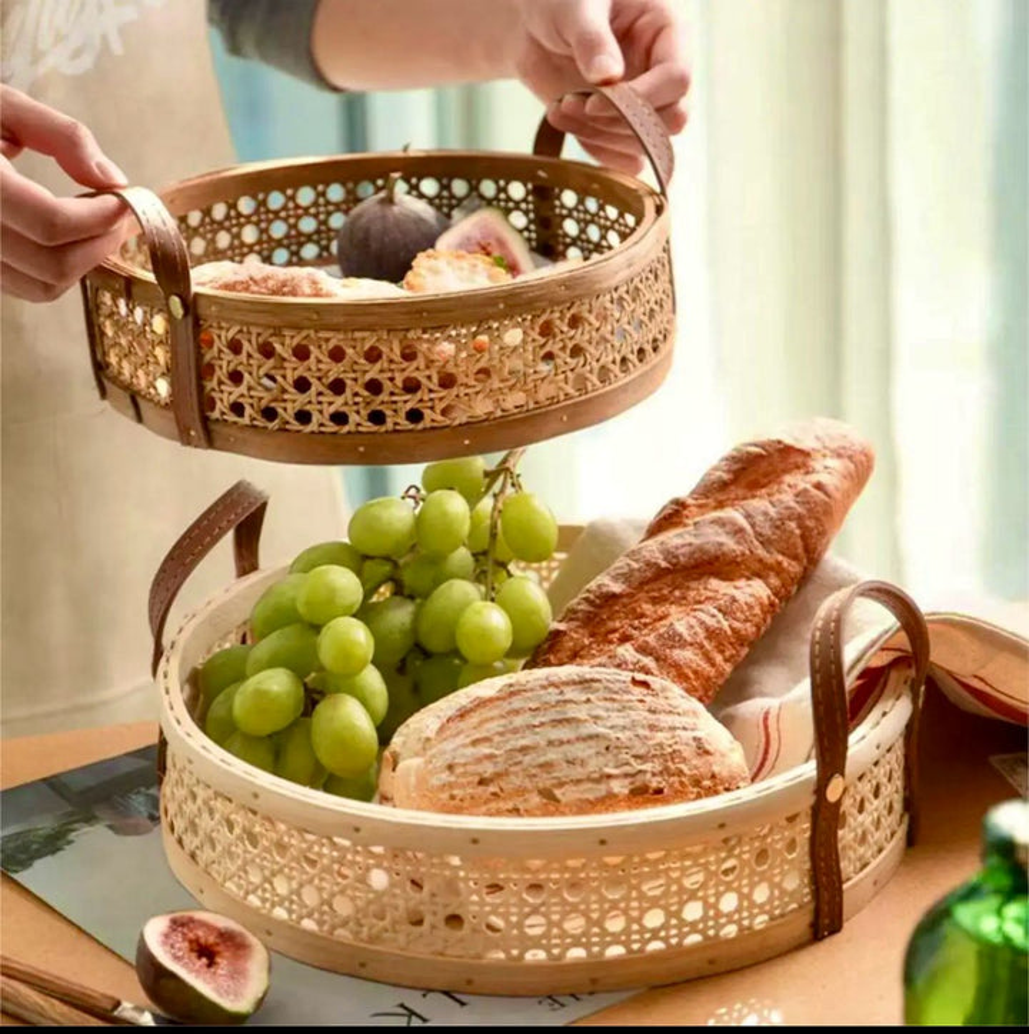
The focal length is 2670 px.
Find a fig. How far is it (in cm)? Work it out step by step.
Pixel: (202, 967)
Edge pixels: (137, 943), (266, 993)
Apparent span = √((266 - 137)² + (993 - 943)²) = 138 px
True span ≈ 5.1 cm
Distance = focal length × true span / apparent span = 2670 × 5.1 / 138 = 98.7 cm
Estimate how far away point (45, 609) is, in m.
1.451
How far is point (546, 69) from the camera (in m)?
1.269
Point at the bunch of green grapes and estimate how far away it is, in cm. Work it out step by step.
Pixel: (385, 626)
Edge pixels: (230, 751), (536, 497)
Apparent span = √((536 - 230)² + (751 - 497)²) = 398 px
True span ≈ 17.1 cm
Distance = focal length × true span / apparent span = 2670 × 17.1 / 398 = 114.7 cm
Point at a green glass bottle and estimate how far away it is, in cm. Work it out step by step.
Pixel: (978, 937)
Edge pixels: (949, 1023), (1021, 800)
Apparent span = √((1021 - 949)² + (1023 - 800)²) = 234 px
True span ≈ 7.5 cm
Distance = focal length × true span / apparent span = 2670 × 7.5 / 234 = 85.6 cm
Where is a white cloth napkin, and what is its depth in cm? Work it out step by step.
Pixel: (785, 657)
Edge pixels: (553, 601), (1025, 696)
Apparent span = √((1025 - 553)² + (696 - 601)²) = 481 px
True span ≈ 20.2 cm
Distance = focal length × true span / apparent span = 2670 × 20.2 / 481 = 112.1 cm
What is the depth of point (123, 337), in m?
1.055
